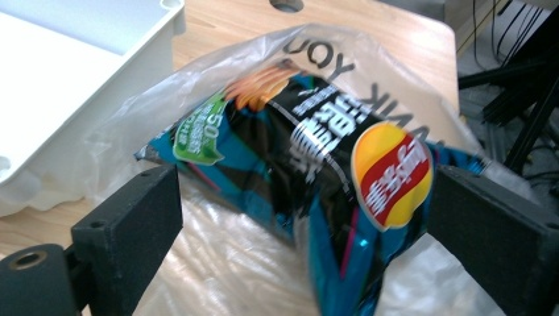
(1) pixel column 535, row 162 vs pixel column 219, row 116, which is further away
Solution: pixel column 535, row 162
(2) Tell me the depth offset from pixel column 516, row 270 to pixel column 32, row 127.
Solution: approx. 17.8 cm
(3) Depth check: is pixel column 390, row 49 in front of pixel column 145, row 186 from the camera's point of view?
Solution: nope
(4) Can you tell how far pixel column 380, row 171 is from the camera?
Solution: approx. 14.7 cm
